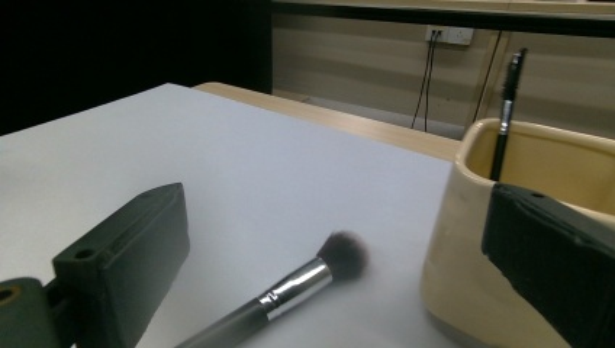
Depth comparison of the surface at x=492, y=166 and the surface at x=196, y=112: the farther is the surface at x=196, y=112.
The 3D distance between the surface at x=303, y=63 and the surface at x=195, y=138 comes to 1378 millimeters.
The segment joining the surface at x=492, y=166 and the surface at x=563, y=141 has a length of 39 millimeters.
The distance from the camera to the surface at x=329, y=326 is 196 millimeters.
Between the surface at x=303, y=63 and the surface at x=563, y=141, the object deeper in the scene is the surface at x=303, y=63.
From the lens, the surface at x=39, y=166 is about 364 millimeters away.
